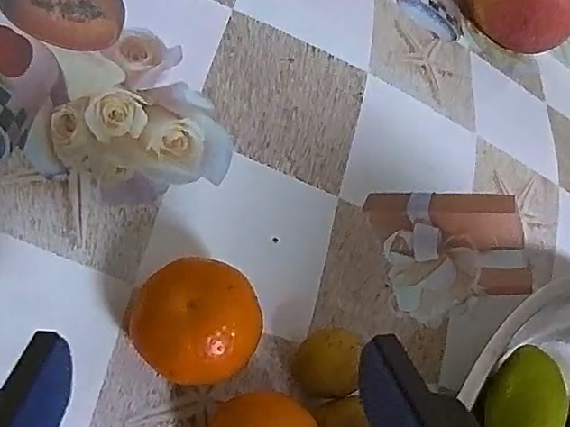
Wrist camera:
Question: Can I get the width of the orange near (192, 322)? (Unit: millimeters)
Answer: 38 mm

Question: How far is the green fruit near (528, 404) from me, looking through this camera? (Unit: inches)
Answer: 7.3 in

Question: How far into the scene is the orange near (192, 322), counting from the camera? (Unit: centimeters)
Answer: 15.4 cm

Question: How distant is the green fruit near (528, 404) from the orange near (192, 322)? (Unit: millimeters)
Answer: 144 mm

